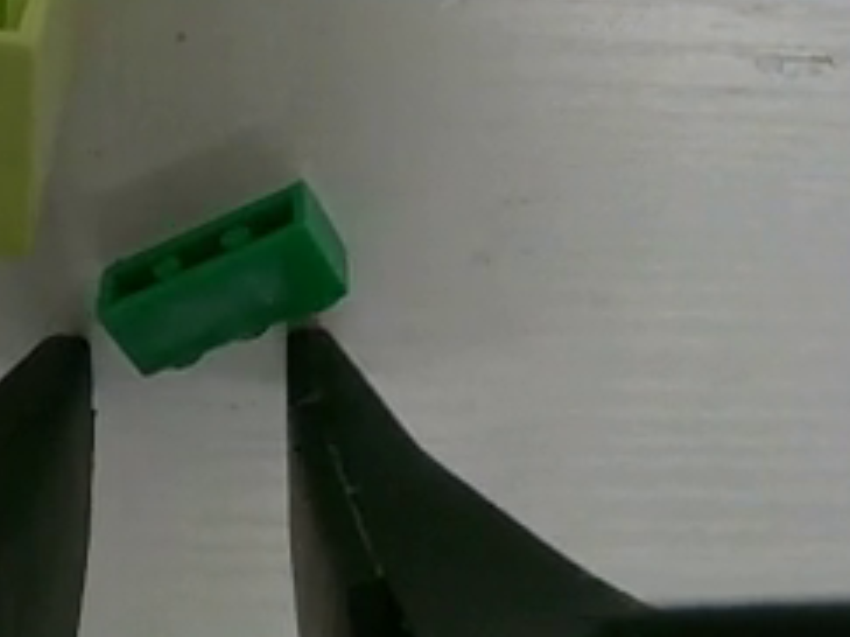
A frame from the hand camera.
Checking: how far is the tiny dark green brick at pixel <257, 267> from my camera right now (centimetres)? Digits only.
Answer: 13.7
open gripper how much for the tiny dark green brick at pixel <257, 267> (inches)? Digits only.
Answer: 0.5
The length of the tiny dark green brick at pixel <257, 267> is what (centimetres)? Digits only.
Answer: 2.6
